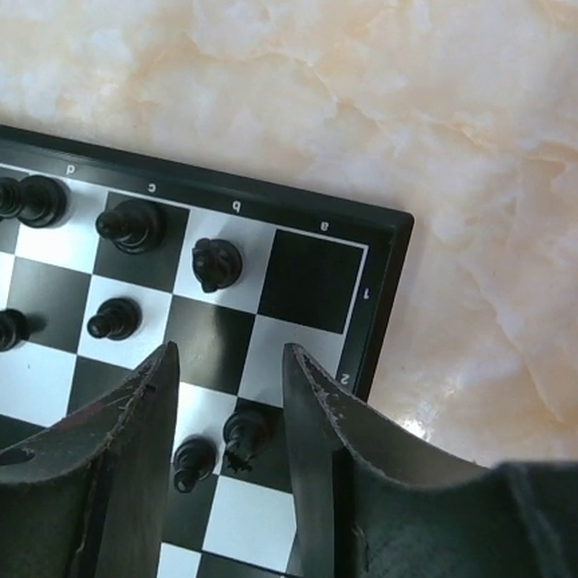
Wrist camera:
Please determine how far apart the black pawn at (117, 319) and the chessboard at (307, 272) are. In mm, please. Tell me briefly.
Around 69 mm.
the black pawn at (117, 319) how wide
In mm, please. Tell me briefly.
Approximately 15 mm.
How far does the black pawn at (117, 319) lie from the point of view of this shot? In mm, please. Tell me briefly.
Approximately 185 mm.
